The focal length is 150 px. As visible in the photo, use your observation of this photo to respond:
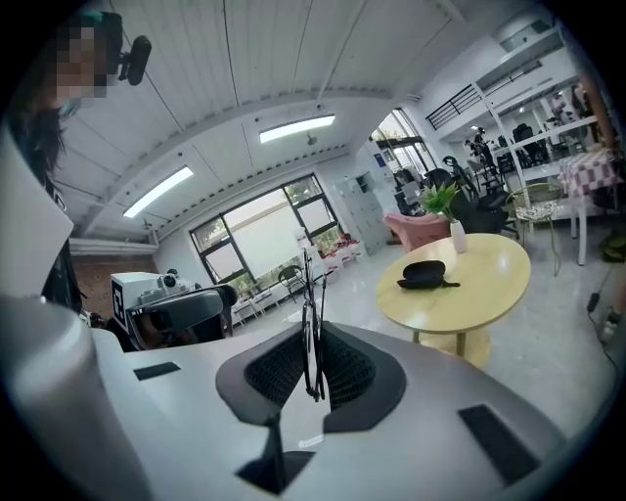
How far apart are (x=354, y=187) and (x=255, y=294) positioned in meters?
3.501

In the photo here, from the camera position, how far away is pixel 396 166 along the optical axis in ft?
14.442

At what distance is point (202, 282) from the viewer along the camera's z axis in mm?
2940

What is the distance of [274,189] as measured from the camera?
11.845ft

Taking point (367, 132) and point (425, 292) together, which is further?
point (367, 132)

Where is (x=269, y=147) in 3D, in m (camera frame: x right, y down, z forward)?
(-0.822, -1.934, 2.383)

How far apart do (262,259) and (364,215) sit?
2671 millimetres

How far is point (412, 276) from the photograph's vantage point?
51.5cm

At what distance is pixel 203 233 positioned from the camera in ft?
10.561

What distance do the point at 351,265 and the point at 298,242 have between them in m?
1.336

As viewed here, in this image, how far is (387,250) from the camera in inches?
125.53

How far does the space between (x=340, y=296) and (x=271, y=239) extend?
219.7cm

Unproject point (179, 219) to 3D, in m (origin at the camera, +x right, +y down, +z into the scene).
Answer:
(-3.122, -0.725, 2.725)

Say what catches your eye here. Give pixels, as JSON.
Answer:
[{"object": "glasses", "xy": [308, 285]}]

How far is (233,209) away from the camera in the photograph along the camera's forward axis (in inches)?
133.19

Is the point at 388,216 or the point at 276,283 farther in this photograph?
the point at 276,283

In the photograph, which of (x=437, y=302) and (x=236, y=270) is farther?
(x=236, y=270)

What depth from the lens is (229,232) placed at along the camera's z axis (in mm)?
3329
